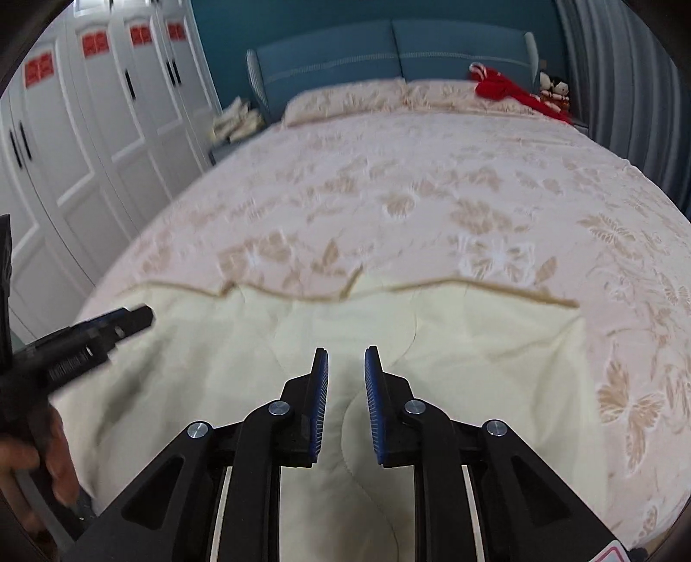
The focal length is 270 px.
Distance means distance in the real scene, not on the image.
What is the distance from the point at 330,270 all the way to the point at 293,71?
1.658 metres

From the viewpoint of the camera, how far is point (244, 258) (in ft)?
1.307

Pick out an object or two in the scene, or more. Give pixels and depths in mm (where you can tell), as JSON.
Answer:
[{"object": "cream quilted garment", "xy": [475, 346], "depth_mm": 224}, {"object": "red cloth", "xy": [510, 91], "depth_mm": 906}, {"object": "wide bed", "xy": [432, 173], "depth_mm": 486}, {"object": "padded blue headboard", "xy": [389, 48]}]

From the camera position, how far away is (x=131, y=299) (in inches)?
14.94

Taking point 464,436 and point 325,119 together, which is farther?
point 325,119

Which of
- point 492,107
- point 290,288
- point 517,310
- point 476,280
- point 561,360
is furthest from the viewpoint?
point 492,107

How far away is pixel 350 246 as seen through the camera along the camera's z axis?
1.194ft

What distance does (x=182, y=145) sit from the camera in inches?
52.63

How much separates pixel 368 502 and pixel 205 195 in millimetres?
802

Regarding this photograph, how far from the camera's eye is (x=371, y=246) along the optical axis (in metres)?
0.354

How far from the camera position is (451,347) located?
0.752ft

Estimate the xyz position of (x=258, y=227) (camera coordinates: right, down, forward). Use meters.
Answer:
(-0.159, -0.114, 0.460)

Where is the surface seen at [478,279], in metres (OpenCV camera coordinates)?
(0.147, -0.013, 0.277)

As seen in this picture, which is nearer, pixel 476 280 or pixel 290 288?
pixel 476 280

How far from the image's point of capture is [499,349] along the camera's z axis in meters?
0.214

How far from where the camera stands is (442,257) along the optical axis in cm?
31.3

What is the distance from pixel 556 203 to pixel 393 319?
1.268 feet

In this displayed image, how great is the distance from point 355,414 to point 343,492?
0.222ft
